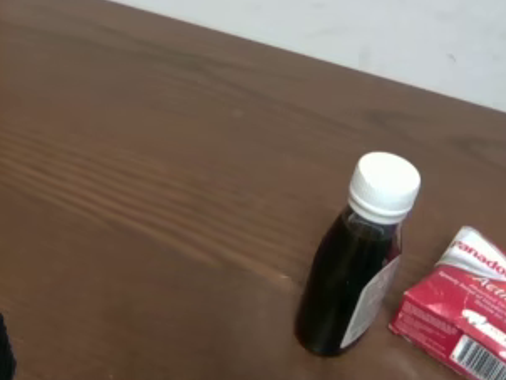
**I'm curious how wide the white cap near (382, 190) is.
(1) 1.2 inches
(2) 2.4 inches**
1

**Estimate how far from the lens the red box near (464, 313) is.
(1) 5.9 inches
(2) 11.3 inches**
2

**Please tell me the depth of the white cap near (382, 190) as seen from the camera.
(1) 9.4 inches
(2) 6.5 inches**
1

